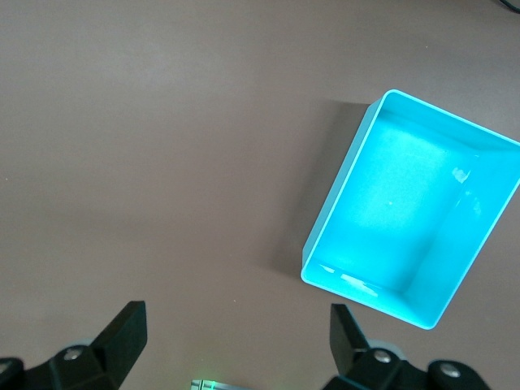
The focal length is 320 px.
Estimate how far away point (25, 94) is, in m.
0.564
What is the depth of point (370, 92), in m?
0.543
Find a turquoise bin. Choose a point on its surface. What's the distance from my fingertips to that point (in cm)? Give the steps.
Where the fingertips would meet: pixel (241, 310), depth ~ 16.4 cm
Turquoise bin: pixel (426, 180), depth ~ 56.8 cm
Ahead = object depth - fingertip depth = 56.8 - 16.4 = 40.4 cm
Right of the fingertips ~ 31.1 cm
Down from the fingertips ~ -8.8 cm
Straight-line distance = sqrt(ahead**2 + right**2 + down**2) = sqrt(40.4**2 + 31.1**2 + (-8.8)**2) = 51.7 cm
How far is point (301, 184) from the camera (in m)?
0.577
